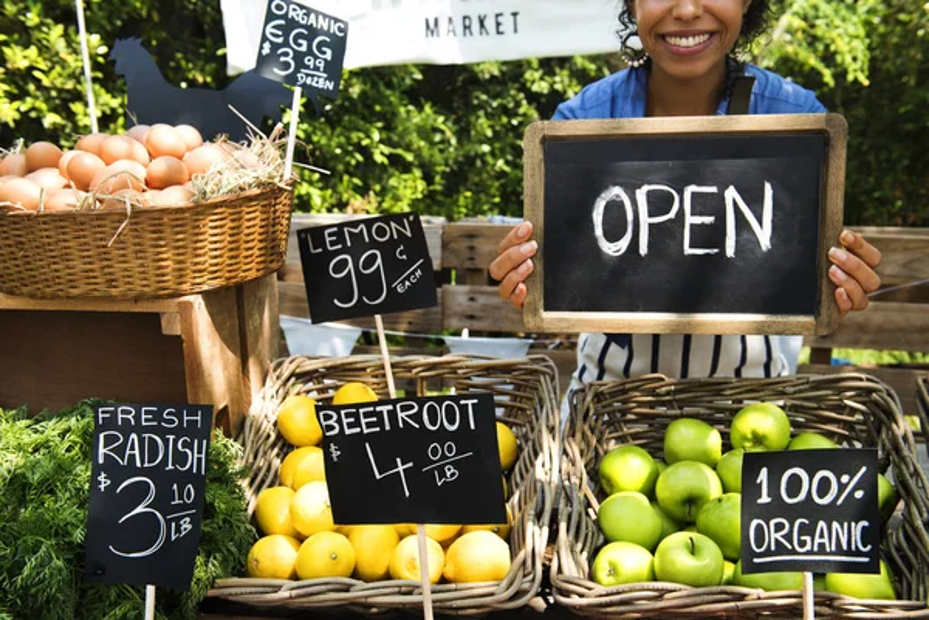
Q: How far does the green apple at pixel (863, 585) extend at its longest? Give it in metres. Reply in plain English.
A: It's about 0.07 m long.
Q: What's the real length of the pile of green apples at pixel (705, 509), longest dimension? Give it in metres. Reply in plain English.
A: Around 0.35 m, longest side.
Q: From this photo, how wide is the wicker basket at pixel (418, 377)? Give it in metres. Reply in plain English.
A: Maybe 0.42 m.
